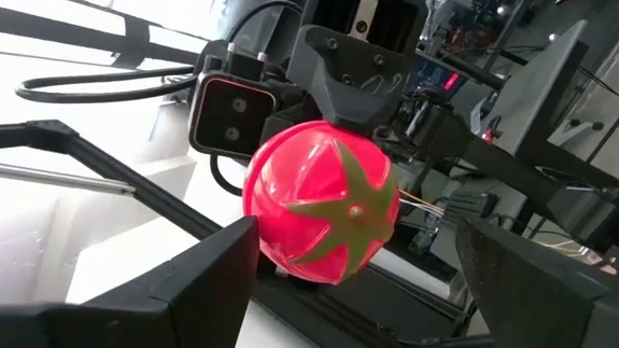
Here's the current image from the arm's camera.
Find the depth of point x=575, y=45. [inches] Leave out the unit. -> 36.0
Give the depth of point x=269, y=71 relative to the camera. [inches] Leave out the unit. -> 8.6
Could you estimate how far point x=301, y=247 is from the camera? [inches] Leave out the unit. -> 4.1
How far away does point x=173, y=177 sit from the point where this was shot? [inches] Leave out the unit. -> 126.9
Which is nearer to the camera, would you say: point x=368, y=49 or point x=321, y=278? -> point x=321, y=278
